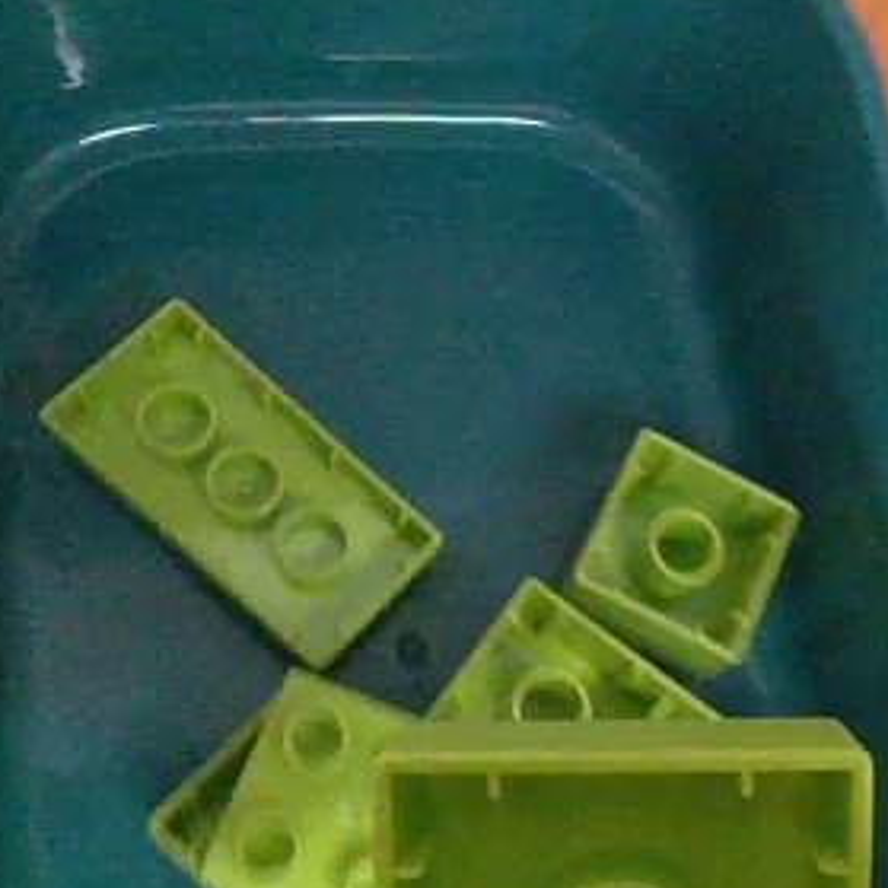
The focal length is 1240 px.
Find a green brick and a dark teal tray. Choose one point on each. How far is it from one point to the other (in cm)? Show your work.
Green brick: at (176, 421), depth ~ 21.3 cm
Dark teal tray: at (485, 119), depth ~ 25.0 cm
Difference across the image ~ 8.2 cm
Depth difference = 25.0 - 21.3 = 3.7 cm
Straight-line distance = sqrt(difference across the image**2 + depth difference**2) = sqrt(8.2**2 + 3.7**2) = 9.0 cm
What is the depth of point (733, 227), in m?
0.24
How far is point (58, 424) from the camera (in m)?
0.20
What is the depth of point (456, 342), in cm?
24.2
